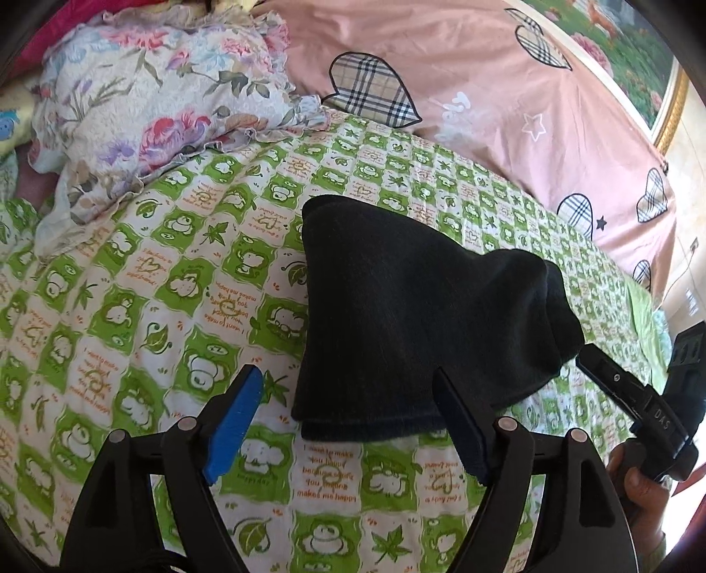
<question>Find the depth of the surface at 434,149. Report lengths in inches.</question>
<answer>It's about 15.9 inches away.</answer>
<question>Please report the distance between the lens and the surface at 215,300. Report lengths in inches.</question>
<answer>Around 6.9 inches.</answer>
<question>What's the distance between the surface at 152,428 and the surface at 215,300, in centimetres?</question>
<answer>Approximately 9.8 centimetres.</answer>
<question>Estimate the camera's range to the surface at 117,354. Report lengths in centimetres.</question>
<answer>Maybe 12.2 centimetres.</answer>
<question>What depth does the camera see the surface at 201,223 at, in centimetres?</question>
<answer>Maybe 20.5 centimetres.</answer>
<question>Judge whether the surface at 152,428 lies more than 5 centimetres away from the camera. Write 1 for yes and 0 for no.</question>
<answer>1</answer>
